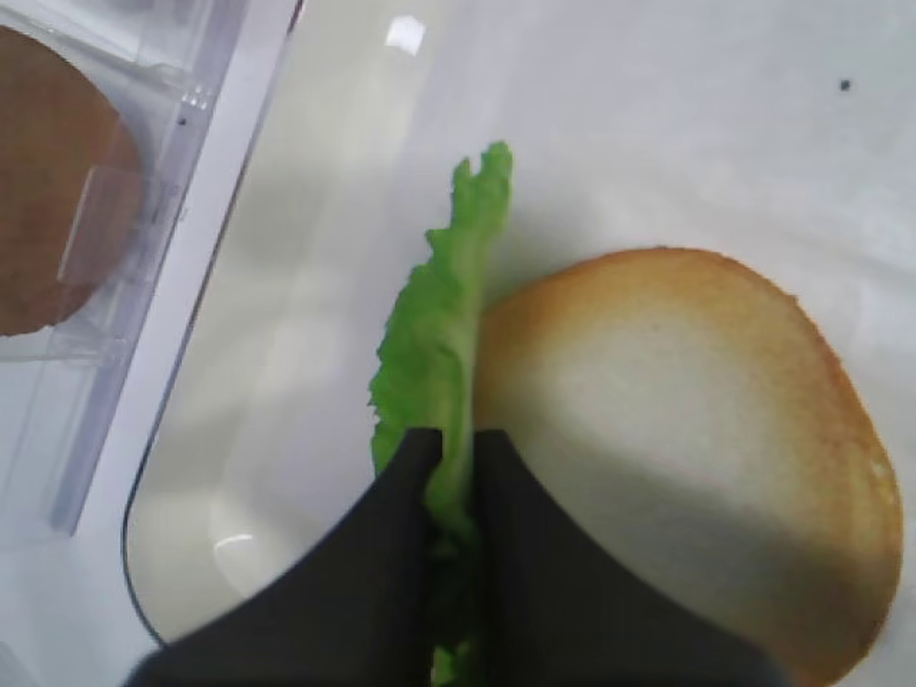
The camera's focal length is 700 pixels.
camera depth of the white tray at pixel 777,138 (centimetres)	14.4
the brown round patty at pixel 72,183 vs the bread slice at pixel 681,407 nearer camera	bread slice
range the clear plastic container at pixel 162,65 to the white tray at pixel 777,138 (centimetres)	19.9
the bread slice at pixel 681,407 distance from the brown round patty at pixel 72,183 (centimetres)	19.2
